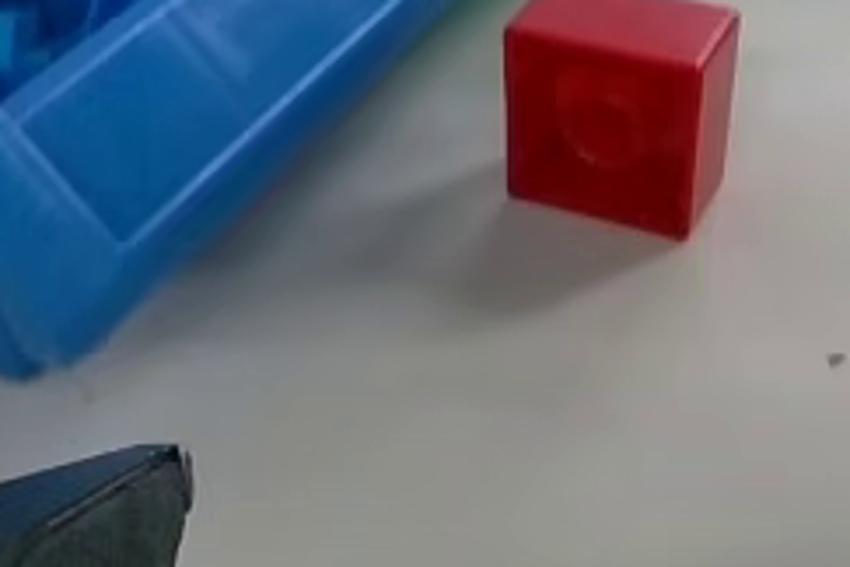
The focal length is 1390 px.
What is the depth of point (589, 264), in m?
0.216
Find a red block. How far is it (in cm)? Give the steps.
Pixel: (613, 75)
Opposite edges: (510, 84), (726, 127)
Span in pixels = sqrt((726 - 510)^2 + (127 - 84)^2) = 220 px
Actual span ≈ 3.4 cm
Distance = focal length * actual span / span in pixels = 1390 * 3.4 / 220 = 21.5 cm
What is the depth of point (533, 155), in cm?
21.9
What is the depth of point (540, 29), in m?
0.204
